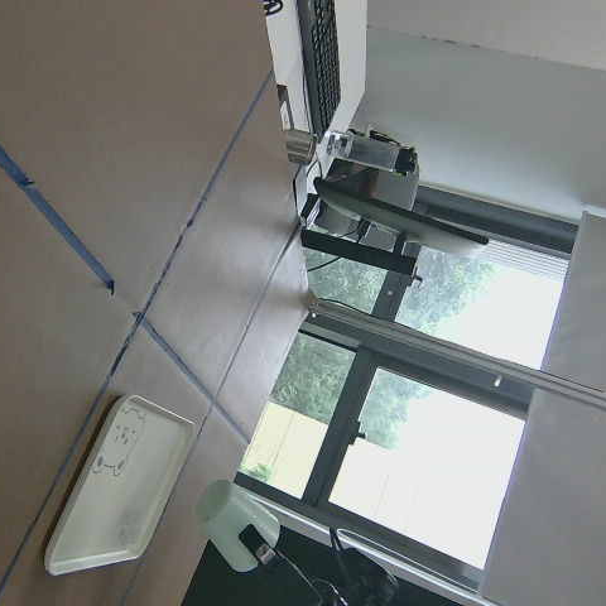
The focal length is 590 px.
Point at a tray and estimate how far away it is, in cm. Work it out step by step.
Location: (119, 498)
Endpoints: (87, 567), (158, 407)
Apparent span = sqrt((158 - 87)**2 + (567 - 407)**2) = 175 px
Actual span ~ 22.3 cm
Distance from the camera = focal length * actual span / apparent span = 590 * 22.3 / 175 = 75.2 cm
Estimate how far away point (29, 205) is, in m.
0.461
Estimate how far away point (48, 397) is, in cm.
57.1
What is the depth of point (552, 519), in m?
2.227
